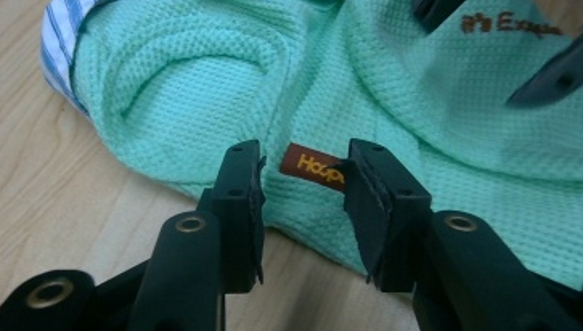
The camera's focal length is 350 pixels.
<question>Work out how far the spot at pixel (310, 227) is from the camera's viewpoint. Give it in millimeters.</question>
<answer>105 mm</answer>
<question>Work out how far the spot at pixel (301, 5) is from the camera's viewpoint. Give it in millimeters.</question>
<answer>131 mm</answer>
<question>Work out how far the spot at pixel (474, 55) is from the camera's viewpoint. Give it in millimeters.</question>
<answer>123 mm</answer>
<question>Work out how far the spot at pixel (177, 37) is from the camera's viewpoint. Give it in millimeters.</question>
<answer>132 mm</answer>
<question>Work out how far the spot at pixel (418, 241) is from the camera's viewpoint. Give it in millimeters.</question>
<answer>72 mm</answer>
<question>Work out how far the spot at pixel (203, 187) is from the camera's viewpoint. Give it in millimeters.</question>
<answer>103 mm</answer>
